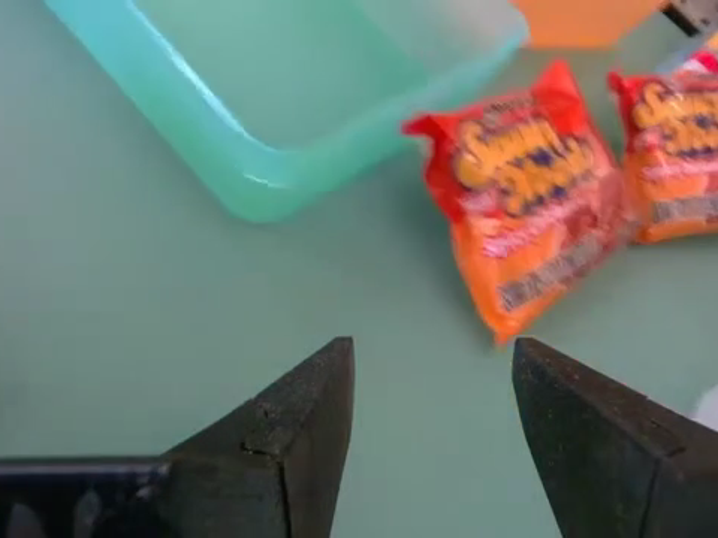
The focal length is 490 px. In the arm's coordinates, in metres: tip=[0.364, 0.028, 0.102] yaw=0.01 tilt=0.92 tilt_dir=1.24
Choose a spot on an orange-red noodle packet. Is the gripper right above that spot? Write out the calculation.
Orange-red noodle packet: pixel (525, 181)
Going straight down, the gripper lands at: (312, 438)
Error right in the image ≈ 0.084 m
Error up in the image ≈ 0.120 m
Image right, in the arm's axes = (cos(yaw), sin(yaw)) = (cos(0.01), sin(0.01)) = (1.000, 0.010)
Image up, in the arm's axes = (-sin(yaw), cos(yaw)) = (-0.010, 1.000)
Move = error right * image right + error up * image up = 0.084 * (1.000, 0.010) + 0.120 * (-0.010, 1.000) = (0.083, 0.121) m
Target = tip + move = (0.364, 0.028) + (0.083, 0.121) = (0.447, 0.149) m
Distance to move = sqrt(0.083^2 + 0.121^2) = 0.147 m
Lined up (within 0.02 m)? 0.147 >= 0.02, so no
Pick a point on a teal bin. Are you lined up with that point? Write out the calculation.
Teal bin: pixel (278, 84)
Going straight down, the gripper lands at: (312, 438)
Error right in the image ≈ -0.036 m
Error up in the image ≈ 0.183 m
Image right, in the arm's axes = (cos(yaw), sin(yaw)) = (cos(0.01), sin(0.01)) = (1.000, 0.010)
Image up, in the arm's axes = (-sin(yaw), cos(yaw)) = (-0.010, 1.000)
Move = error right * image right + error up * image up = -0.036 * (1.000, 0.010) + 0.183 * (-0.010, 1.000) = (-0.038, 0.183) m
Target = tip + move = (0.364, 0.028) + (-0.038, 0.183) = (0.326, 0.211) m
Distance to move = sqrt((-0.038)^2 + 0.183^2) = 0.187 m
Lined up (within 0.02 m)? 0.187 >= 0.02, so no
